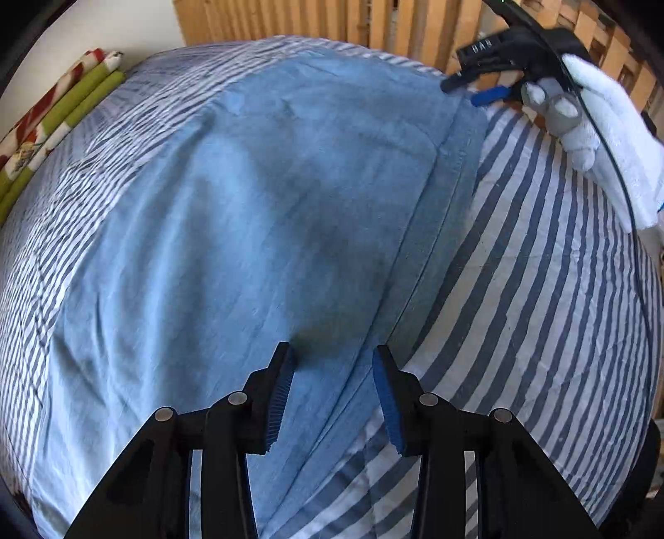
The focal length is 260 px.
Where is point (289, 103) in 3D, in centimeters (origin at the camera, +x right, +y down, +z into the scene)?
(-4.6, -18.1, 21.2)

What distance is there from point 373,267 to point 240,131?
0.176 meters

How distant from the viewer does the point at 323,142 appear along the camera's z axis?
0.182 m

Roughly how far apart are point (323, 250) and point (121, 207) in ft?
0.651

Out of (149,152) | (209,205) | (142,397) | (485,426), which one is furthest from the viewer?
(149,152)

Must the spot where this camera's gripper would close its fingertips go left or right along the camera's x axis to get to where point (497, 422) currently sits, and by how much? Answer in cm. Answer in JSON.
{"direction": "right", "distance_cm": 5.0}

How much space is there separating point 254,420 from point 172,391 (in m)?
0.088

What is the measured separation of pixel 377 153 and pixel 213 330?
6.55 inches

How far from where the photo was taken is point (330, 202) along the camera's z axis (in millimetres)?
158

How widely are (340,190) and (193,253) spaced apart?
0.341 ft

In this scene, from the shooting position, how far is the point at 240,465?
48 millimetres

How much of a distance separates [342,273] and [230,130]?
180 mm

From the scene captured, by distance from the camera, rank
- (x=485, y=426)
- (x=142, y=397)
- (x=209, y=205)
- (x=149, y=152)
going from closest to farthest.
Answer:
(x=485, y=426), (x=142, y=397), (x=209, y=205), (x=149, y=152)

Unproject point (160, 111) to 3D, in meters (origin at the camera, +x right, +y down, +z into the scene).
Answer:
(-0.266, -0.262, 0.260)

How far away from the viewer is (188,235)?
5.99 inches

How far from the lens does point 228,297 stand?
139mm

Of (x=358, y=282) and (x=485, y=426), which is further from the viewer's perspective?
(x=358, y=282)

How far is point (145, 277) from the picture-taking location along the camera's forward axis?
145mm

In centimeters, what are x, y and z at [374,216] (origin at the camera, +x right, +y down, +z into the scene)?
(2.5, -4.1, 15.4)

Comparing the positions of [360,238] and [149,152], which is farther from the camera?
[149,152]

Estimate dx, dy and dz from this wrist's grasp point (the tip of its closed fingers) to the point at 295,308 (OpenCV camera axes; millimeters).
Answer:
(-20, -21, 3)

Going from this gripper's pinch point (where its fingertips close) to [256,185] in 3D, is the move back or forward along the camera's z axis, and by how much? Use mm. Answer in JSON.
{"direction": "forward", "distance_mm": 32}

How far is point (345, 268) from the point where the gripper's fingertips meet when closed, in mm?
45

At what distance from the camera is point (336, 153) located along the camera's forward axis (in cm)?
17.6

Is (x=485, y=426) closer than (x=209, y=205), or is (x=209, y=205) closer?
(x=485, y=426)

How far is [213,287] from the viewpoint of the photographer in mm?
141

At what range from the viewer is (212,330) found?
0.434 feet
